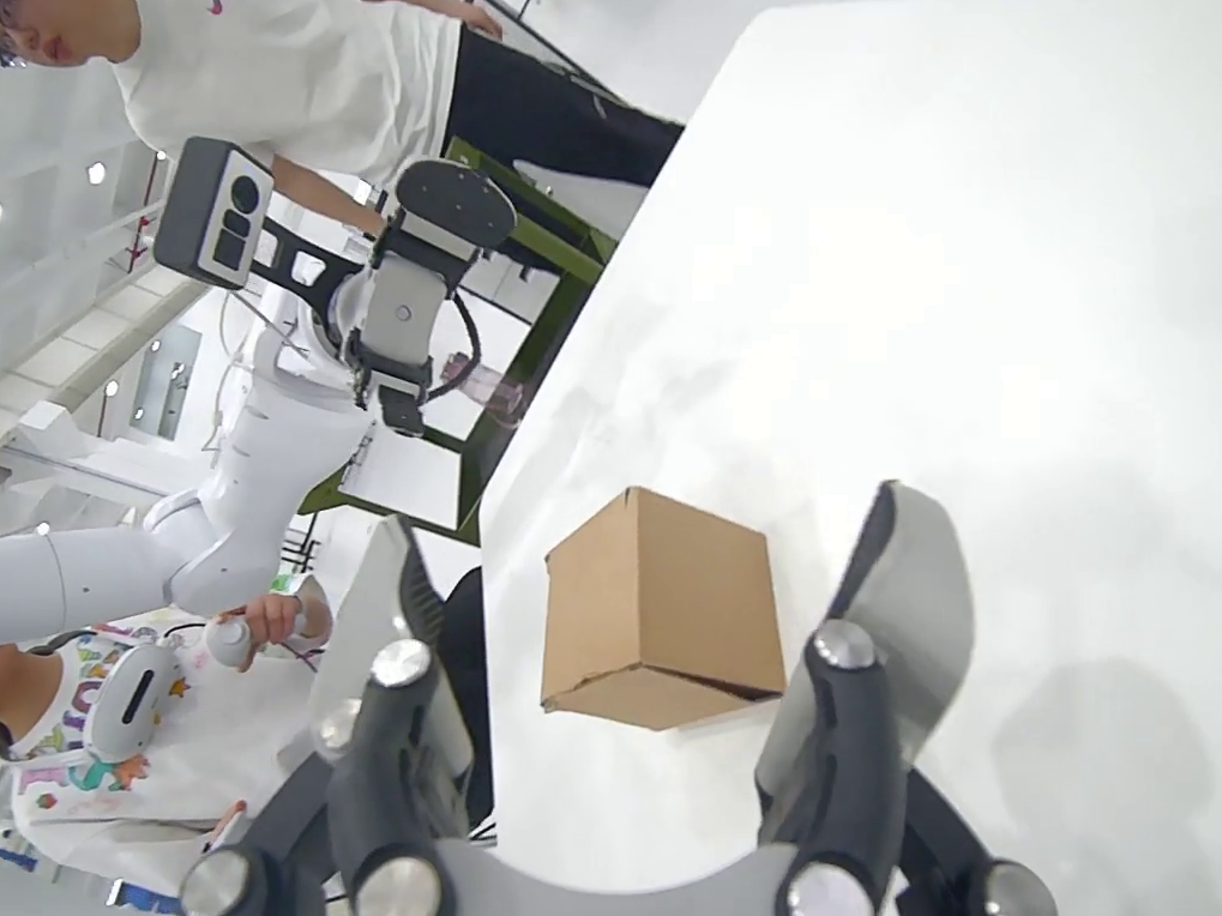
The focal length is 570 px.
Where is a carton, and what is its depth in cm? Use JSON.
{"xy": [657, 607], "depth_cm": 23.2}
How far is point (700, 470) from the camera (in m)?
0.354
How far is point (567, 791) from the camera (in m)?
0.371
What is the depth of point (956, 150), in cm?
25.9
